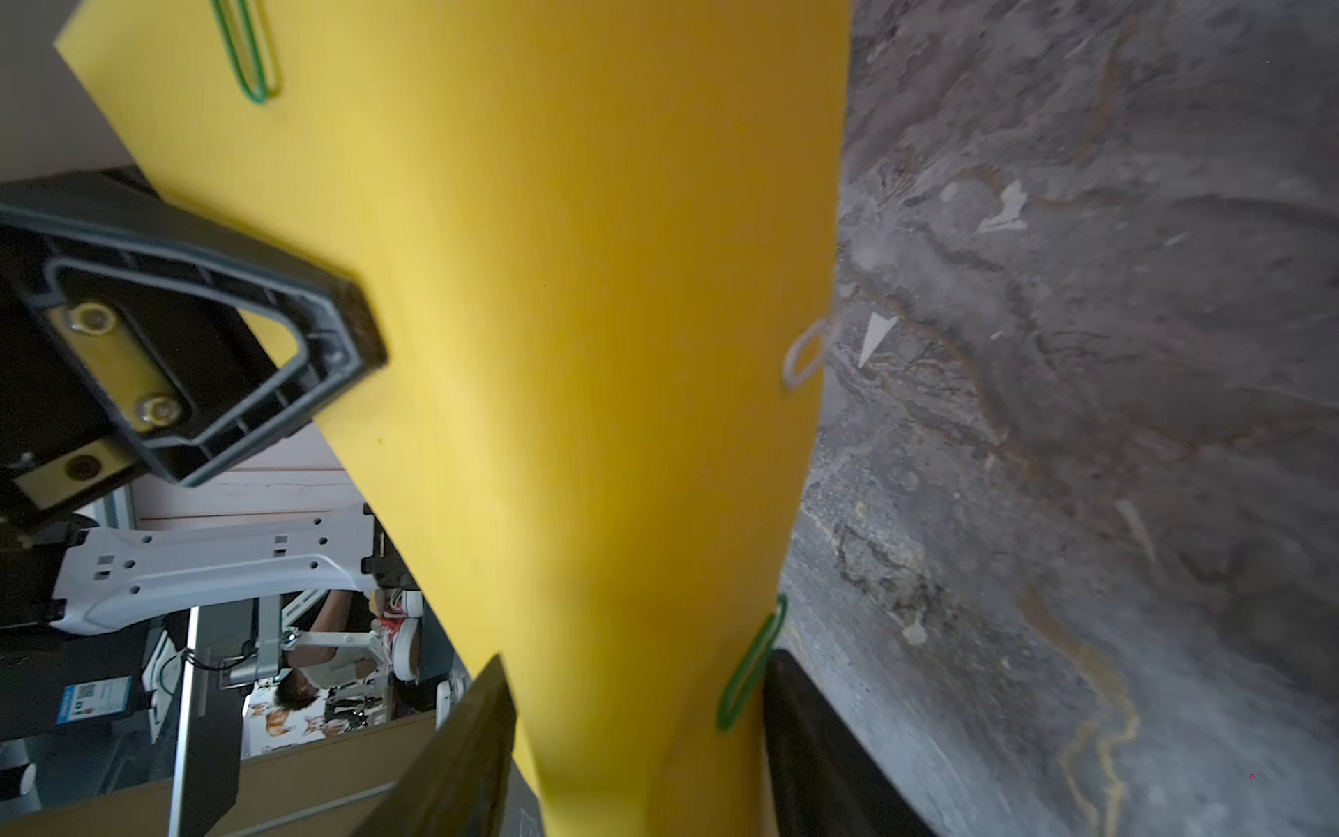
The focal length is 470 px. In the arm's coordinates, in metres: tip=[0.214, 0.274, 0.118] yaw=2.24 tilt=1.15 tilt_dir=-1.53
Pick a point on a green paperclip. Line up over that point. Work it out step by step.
Green paperclip: at (754, 663)
Going straight down, the gripper lands at: (646, 679)
Gap right in the picture ≈ 0.020 m
Gap up in the picture ≈ 0.007 m
Picture right, in the arm's axes = (cos(yaw), sin(yaw)) = (cos(2.24), sin(2.24)) = (-0.620, 0.784)
Picture up, in the arm's axes = (-sin(yaw), cos(yaw)) = (-0.784, -0.620)
Move = gap right · picture right + gap up · picture up = 0.020 · (-0.620, 0.784) + 0.007 · (-0.784, -0.620) = (-0.018, 0.011) m
Target = tip + move = (0.214, 0.274) + (-0.018, 0.011) = (0.196, 0.285) m
Length of the move = √((-0.018)² + 0.011²) = 0.021 m
Lined up to begin with (within 0.02 m)? 0.021 ≥ 0.02, so no
